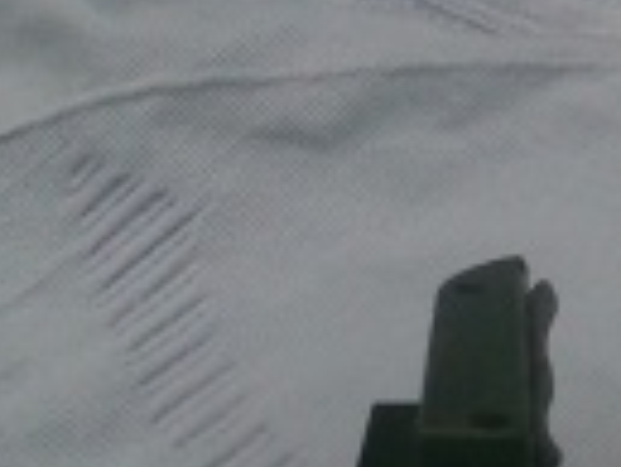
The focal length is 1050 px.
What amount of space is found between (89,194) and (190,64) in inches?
1.45

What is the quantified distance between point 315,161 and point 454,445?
0.449 feet

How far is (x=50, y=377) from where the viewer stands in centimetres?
17.1

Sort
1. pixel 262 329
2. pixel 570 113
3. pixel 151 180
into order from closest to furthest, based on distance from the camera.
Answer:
pixel 262 329 < pixel 151 180 < pixel 570 113

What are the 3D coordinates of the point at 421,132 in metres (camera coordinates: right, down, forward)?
(0.023, -0.020, 0.214)

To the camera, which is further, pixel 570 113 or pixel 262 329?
pixel 570 113

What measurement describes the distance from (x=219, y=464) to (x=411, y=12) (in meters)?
0.127

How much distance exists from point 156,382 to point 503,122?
0.092 metres

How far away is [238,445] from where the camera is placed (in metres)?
0.163

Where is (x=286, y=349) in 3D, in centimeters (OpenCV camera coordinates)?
(-0.3, 1.9, 17.6)

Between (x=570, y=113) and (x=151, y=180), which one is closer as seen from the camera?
(x=151, y=180)

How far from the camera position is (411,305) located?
18.3 centimetres

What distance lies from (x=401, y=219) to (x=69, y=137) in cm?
6.4

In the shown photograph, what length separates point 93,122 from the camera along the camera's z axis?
0.691 ft

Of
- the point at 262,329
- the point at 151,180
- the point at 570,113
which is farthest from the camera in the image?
the point at 570,113

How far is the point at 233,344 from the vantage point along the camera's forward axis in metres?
0.177

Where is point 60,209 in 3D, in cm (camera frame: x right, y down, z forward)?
(-4.3, -0.4, 19.8)

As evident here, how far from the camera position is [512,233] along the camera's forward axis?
19.7 cm

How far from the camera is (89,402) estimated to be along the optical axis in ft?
0.553

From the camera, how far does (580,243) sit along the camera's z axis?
196mm

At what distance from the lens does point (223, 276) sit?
0.187m
